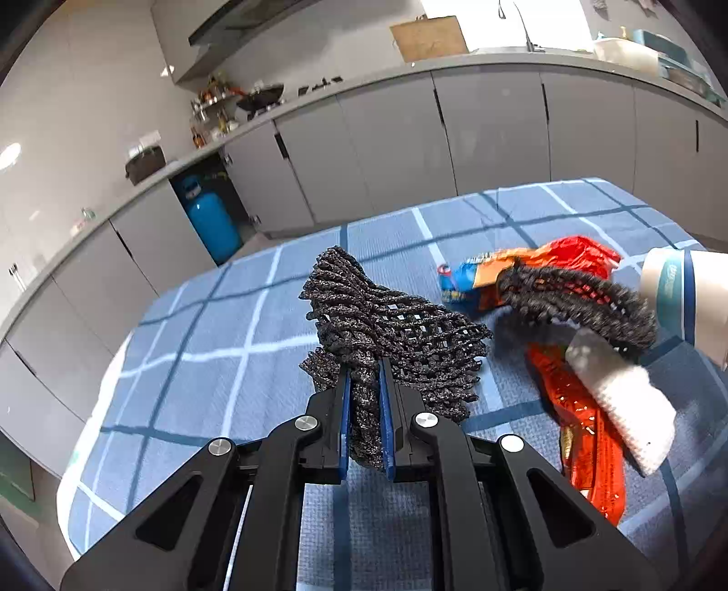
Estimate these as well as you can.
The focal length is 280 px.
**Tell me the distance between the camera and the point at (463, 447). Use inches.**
Approximately 2.5 inches

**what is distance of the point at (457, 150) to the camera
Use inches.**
Approximately 38.8 inches

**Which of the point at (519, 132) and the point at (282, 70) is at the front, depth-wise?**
The point at (519, 132)

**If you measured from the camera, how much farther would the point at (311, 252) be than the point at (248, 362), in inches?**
Approximately 5.0 inches

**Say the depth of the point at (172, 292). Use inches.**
Approximately 17.8 inches

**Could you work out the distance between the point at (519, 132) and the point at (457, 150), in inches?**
Approximately 11.0 inches

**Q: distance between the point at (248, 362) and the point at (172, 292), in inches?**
Approximately 12.8 inches

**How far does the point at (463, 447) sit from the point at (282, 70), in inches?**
Approximately 85.1 inches

